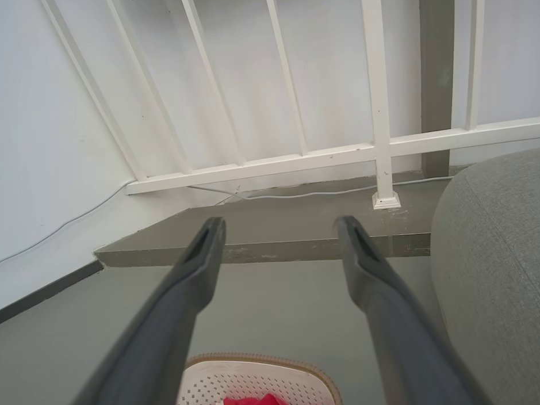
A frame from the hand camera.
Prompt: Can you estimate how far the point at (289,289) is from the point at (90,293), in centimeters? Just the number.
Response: 67.5

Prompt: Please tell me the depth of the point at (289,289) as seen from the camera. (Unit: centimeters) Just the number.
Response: 70.4

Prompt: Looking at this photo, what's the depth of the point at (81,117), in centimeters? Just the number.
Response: 84.2

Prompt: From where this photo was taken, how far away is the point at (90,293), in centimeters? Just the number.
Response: 91.3

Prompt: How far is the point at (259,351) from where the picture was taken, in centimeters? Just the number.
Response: 58.4

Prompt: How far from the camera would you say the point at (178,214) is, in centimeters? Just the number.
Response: 107.9

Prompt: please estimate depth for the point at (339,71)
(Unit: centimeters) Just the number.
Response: 84.9

